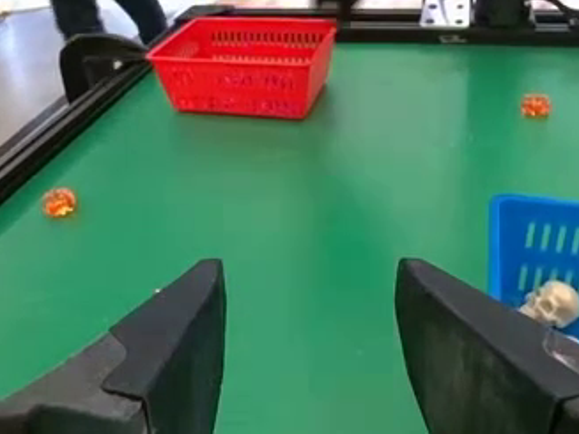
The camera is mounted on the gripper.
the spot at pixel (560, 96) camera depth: 0.509 meters
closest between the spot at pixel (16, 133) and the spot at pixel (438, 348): the spot at pixel (438, 348)
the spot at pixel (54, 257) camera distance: 0.362 meters
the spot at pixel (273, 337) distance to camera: 0.303 meters
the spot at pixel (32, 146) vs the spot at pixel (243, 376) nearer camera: the spot at pixel (243, 376)
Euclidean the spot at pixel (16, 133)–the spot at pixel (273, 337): 2.144 meters
